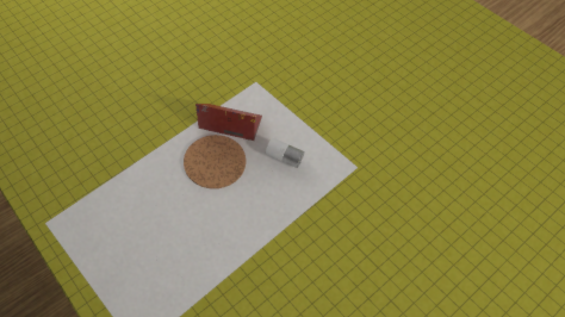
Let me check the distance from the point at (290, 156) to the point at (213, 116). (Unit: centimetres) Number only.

12.4

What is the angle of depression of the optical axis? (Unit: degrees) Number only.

57

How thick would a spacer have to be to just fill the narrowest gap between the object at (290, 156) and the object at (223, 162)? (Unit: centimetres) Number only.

2.9

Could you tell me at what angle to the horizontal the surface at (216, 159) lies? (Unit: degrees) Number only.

0

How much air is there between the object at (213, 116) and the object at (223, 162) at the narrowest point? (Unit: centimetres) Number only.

0.6

